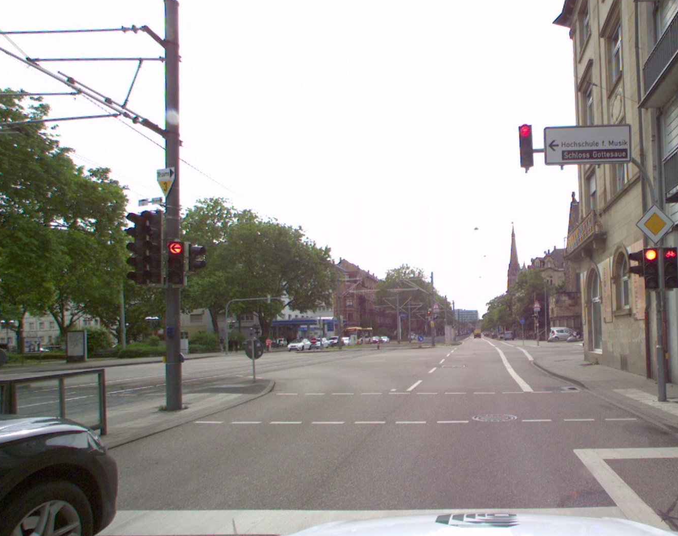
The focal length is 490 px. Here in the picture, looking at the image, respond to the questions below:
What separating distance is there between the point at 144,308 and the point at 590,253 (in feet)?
237

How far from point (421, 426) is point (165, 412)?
5.18 metres

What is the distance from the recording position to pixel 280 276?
7531 cm

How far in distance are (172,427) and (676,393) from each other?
970cm

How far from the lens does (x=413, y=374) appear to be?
689 inches

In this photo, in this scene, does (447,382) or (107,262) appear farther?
(107,262)

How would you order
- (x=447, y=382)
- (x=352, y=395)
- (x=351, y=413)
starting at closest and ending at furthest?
(x=351, y=413) → (x=352, y=395) → (x=447, y=382)

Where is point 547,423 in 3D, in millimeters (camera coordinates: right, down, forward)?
(3196, 2371, 6996)

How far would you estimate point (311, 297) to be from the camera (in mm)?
81079

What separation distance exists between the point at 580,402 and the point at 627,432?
3078 millimetres

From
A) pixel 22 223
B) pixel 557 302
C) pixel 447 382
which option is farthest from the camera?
pixel 557 302

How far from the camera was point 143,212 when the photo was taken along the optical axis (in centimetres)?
1076

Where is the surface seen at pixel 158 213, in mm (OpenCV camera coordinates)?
(-3082, -913, 10339)

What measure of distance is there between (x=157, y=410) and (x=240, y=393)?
2.62m

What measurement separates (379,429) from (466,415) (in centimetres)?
175

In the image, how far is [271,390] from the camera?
44.1 ft

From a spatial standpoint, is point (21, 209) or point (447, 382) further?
point (21, 209)

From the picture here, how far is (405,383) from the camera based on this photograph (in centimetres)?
1431

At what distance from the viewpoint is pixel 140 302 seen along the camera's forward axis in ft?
269

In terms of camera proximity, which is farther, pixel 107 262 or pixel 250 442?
pixel 107 262

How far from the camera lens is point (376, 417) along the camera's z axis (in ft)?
27.6

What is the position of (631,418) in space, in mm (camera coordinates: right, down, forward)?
(4737, 2401, 7028)

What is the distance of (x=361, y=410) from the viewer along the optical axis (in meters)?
9.36
